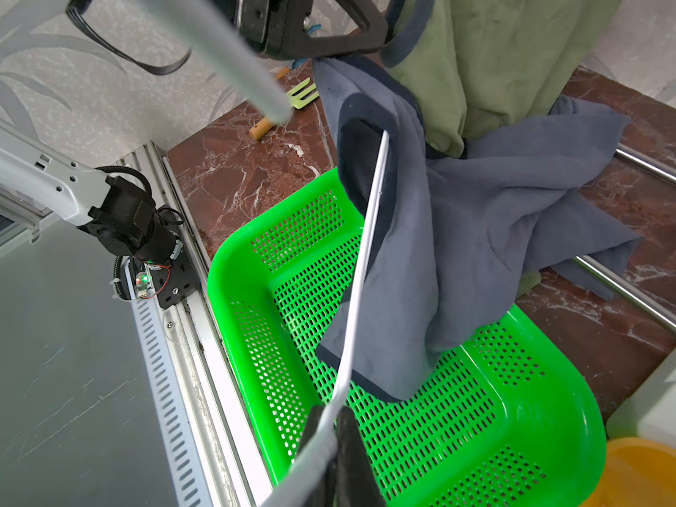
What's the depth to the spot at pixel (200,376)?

399 mm

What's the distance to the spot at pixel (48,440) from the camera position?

396 mm

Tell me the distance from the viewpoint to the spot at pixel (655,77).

458 mm

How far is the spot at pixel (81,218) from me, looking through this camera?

342 mm

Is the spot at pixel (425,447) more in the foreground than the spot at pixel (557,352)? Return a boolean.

False

